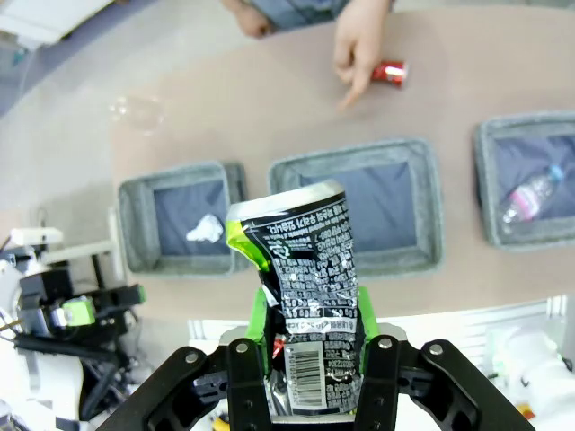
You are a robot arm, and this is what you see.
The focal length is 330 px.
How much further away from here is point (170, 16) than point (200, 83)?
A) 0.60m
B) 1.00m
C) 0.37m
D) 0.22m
B
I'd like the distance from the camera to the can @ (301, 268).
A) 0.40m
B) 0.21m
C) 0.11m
C
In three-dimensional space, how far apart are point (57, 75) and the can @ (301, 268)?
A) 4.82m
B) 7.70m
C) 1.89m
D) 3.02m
D
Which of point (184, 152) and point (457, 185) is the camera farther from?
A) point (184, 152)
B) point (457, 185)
A
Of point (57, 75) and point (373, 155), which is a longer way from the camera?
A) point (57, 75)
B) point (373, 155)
A
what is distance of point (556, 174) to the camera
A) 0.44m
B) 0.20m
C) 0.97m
A
